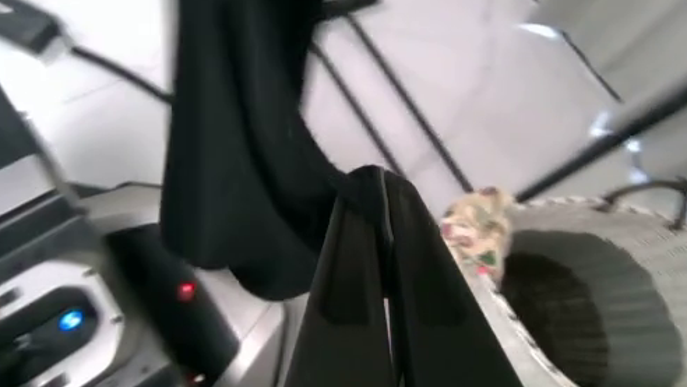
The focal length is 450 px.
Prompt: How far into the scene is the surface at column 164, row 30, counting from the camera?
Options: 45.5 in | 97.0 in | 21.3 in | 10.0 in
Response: 45.5 in

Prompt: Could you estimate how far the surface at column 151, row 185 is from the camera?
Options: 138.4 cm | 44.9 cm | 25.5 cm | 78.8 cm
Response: 78.8 cm

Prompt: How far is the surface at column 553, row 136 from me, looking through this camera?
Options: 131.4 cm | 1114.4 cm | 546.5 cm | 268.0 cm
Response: 131.4 cm

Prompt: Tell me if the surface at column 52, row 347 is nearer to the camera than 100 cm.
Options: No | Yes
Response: Yes

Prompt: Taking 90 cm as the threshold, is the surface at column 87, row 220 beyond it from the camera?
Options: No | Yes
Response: No

